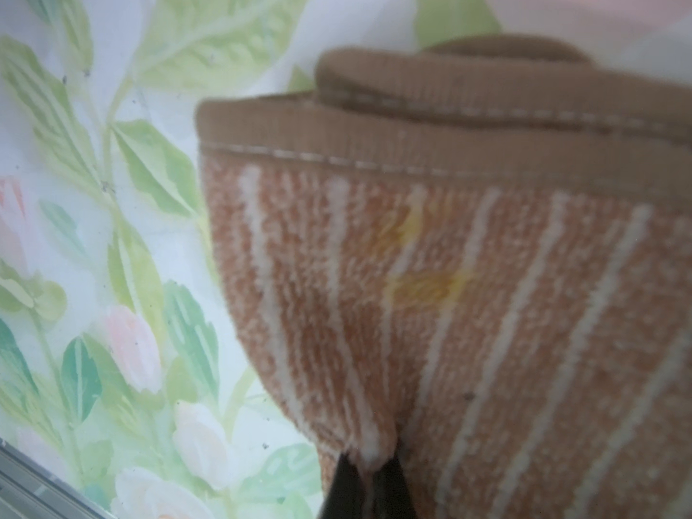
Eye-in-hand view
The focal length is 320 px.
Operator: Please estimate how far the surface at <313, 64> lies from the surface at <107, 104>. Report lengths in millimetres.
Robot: 75 millimetres
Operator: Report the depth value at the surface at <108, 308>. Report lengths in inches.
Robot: 5.7 inches
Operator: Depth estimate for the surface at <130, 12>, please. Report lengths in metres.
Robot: 0.099 metres
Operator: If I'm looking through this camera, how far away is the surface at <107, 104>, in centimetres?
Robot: 11.2 centimetres
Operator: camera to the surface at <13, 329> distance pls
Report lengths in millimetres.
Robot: 180 millimetres
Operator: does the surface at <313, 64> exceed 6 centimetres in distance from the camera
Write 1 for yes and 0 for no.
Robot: 1
